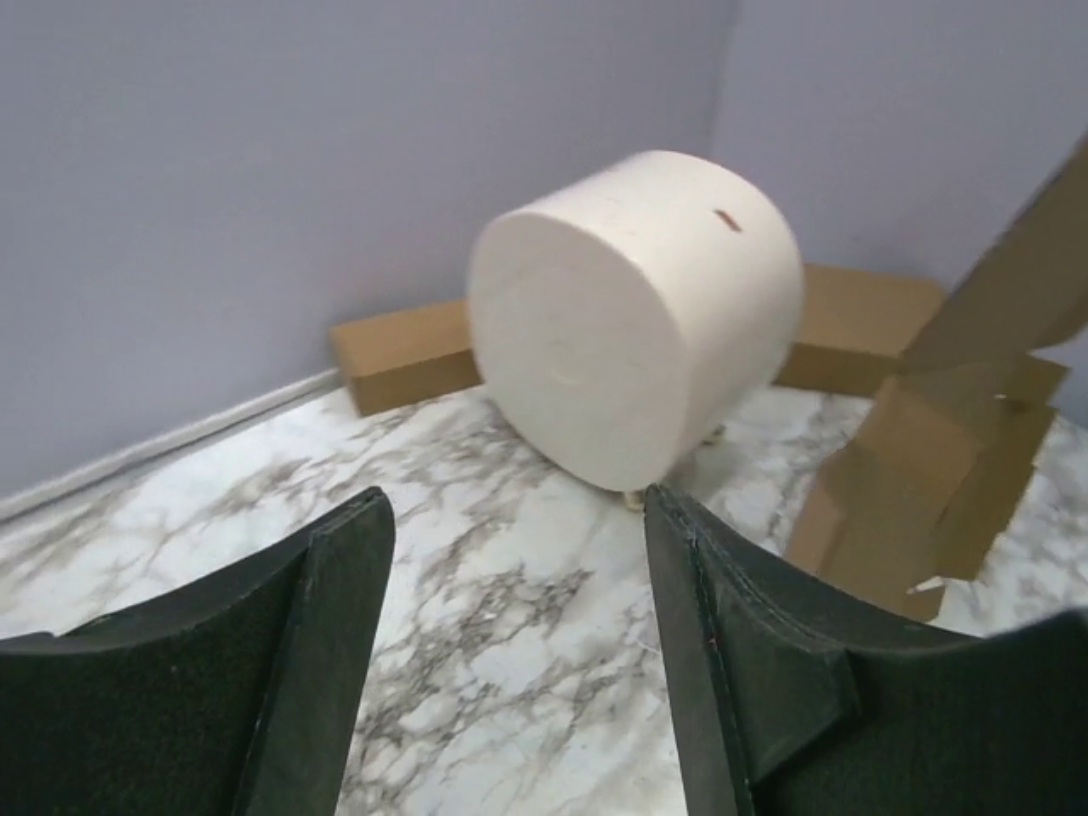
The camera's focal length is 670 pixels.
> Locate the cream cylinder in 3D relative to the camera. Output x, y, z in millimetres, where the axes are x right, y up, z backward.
(57, 79, -443)
